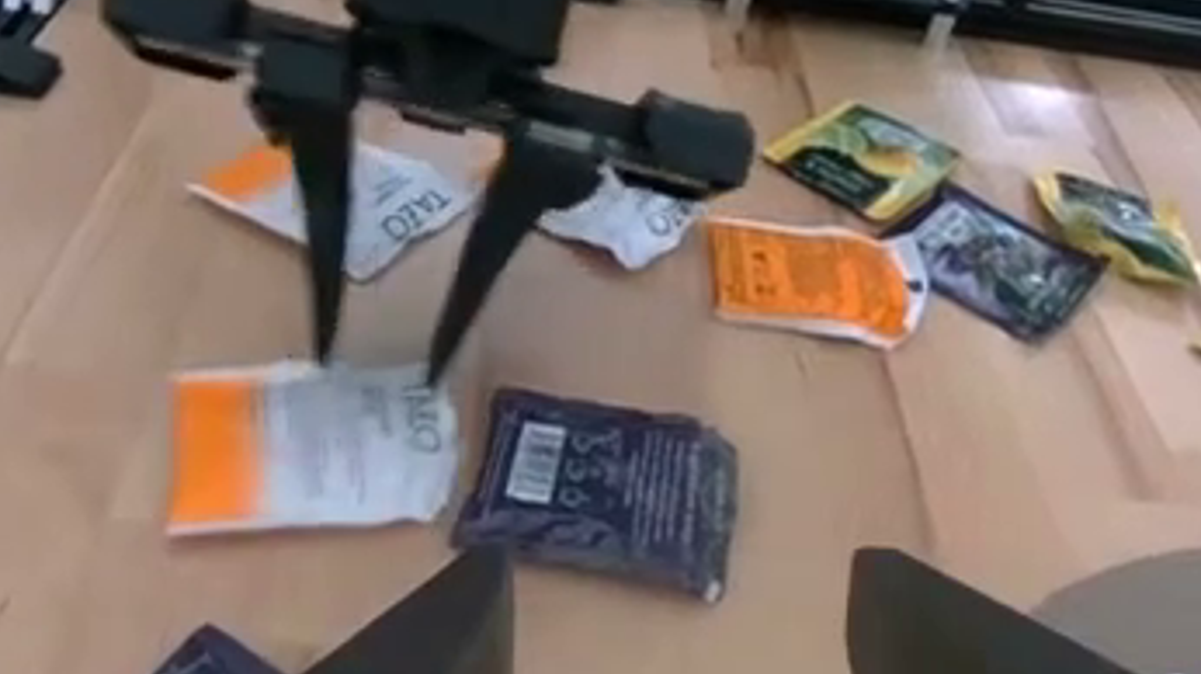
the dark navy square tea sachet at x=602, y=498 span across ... 72 millimetres
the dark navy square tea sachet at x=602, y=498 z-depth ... 318 millimetres
